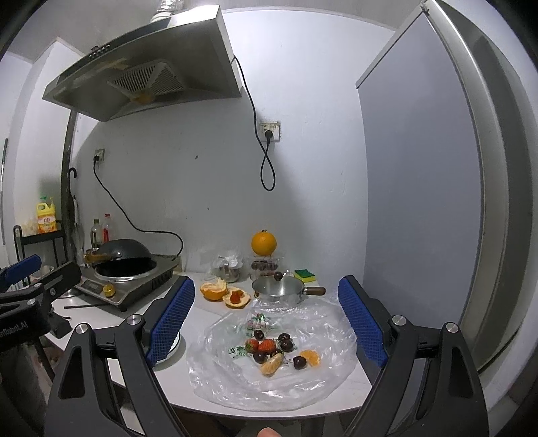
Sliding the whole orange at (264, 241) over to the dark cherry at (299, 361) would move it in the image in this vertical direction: down.
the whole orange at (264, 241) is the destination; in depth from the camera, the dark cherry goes farther
